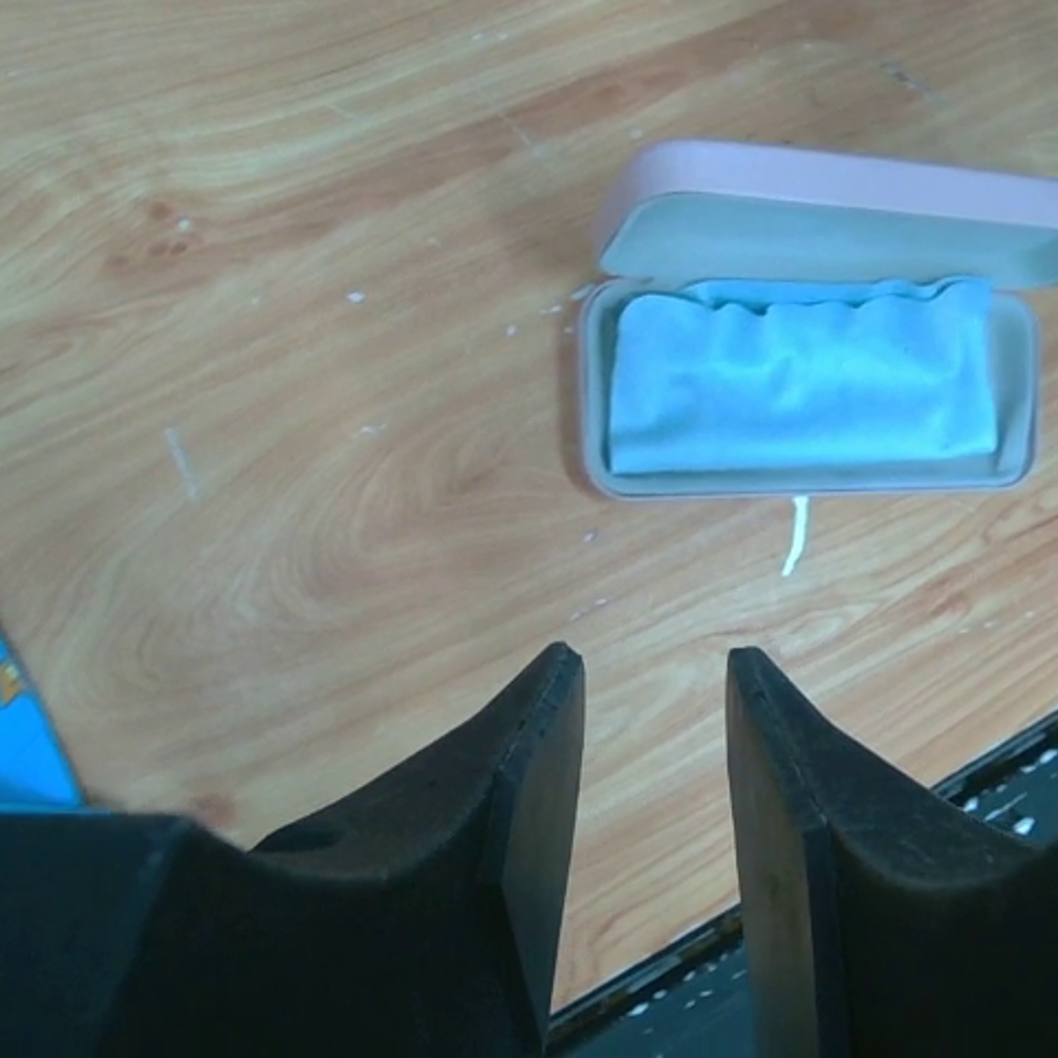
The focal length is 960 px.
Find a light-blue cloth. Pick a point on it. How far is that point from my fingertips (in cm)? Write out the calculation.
Where the fingertips would meet: pixel (651, 657), depth ~ 14.9 cm
Light-blue cloth: pixel (779, 375), depth ~ 31.2 cm
Ahead = object depth - fingertip depth = 31.2 - 14.9 = 16.3 cm
Right of the fingertips ~ 4.1 cm
Down from the fingertips ~ -7.2 cm
Straight-line distance = sqrt(ahead**2 + right**2 + down**2) = sqrt(16.3**2 + 4.1**2 + (-7.2)**2) = 18.3 cm
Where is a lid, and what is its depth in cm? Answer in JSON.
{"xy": [726, 210], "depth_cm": 23.8}
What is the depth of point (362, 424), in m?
0.290
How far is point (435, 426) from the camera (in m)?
0.296
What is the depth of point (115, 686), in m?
0.276
